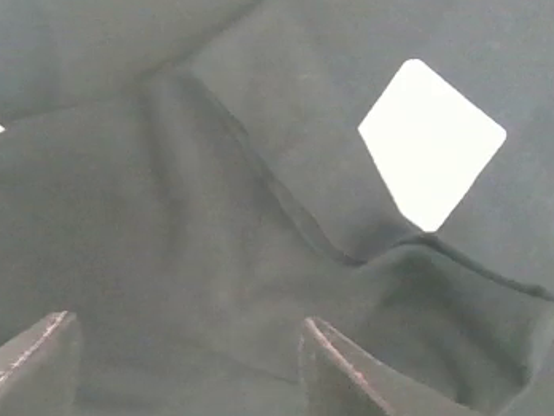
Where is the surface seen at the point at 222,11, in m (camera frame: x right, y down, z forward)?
(-0.021, -0.072, 0.235)

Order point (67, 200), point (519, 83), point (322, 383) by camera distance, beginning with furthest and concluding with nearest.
1. point (519, 83)
2. point (67, 200)
3. point (322, 383)

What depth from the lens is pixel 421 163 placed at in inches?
10.21

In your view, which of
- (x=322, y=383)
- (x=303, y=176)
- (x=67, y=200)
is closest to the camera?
(x=322, y=383)

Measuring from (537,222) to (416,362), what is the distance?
7.7cm

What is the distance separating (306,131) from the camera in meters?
0.247

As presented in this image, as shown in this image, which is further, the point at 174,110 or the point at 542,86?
the point at 542,86

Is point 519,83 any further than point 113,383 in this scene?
Yes

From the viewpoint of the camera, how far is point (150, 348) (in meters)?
0.237

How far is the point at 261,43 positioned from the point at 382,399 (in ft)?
0.566

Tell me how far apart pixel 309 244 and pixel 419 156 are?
56 mm

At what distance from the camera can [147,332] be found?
0.774ft

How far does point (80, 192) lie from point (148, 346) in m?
0.065

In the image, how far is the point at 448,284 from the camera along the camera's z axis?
0.872 feet

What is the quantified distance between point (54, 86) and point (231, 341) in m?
0.118

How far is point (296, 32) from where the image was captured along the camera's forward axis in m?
0.243

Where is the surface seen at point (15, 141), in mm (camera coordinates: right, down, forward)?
(-95, -25, 219)

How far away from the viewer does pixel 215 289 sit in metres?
0.242

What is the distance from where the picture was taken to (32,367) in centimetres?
10.2

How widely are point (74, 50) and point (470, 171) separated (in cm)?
16.2

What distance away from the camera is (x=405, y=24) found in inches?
10.01

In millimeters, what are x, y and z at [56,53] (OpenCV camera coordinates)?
(-79, -56, 221)
